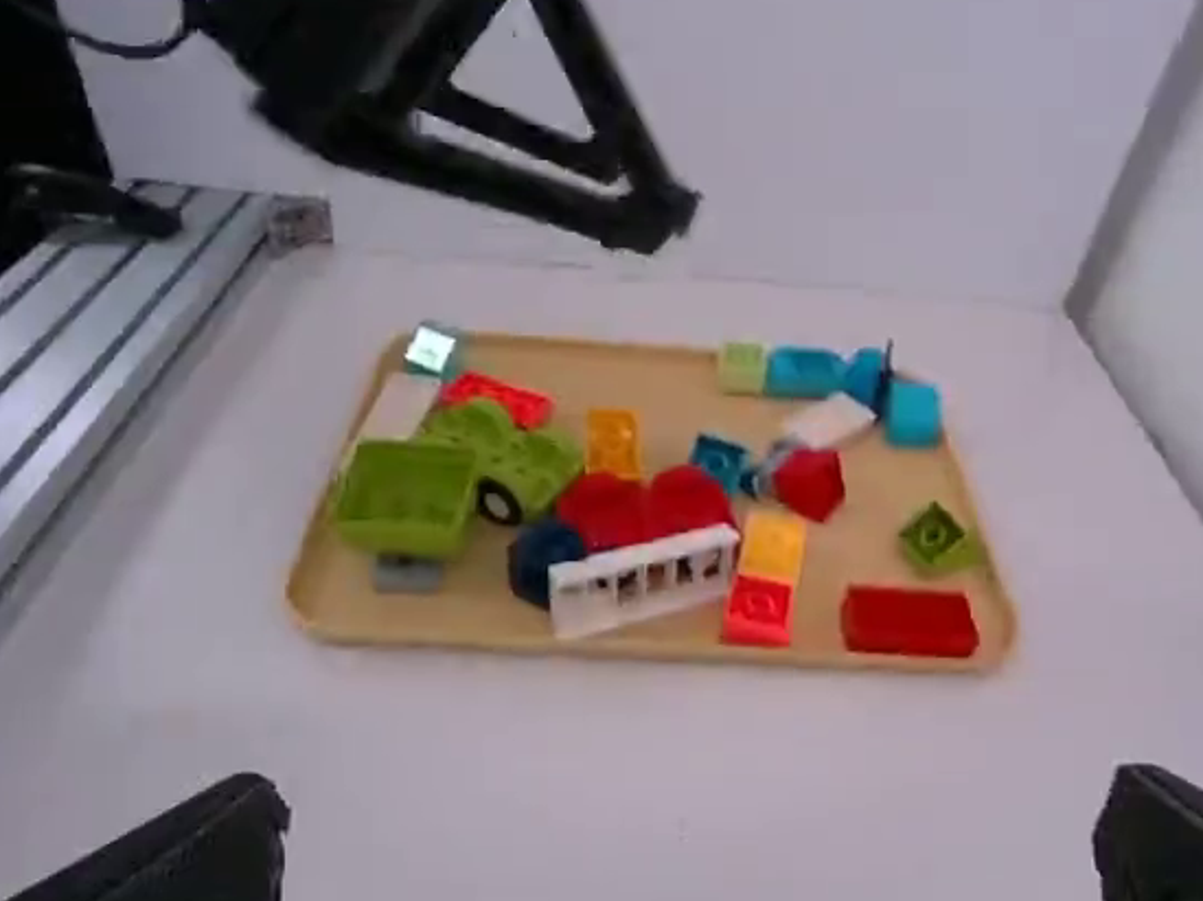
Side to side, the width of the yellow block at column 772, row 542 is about 3.2 cm.
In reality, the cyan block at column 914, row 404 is 3.6 cm wide.
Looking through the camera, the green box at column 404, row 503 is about 45.6 cm away.
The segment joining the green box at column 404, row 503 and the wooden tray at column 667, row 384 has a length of 21.5 cm.
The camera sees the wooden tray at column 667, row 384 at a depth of 60.0 cm.
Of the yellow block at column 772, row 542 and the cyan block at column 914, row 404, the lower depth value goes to the yellow block.
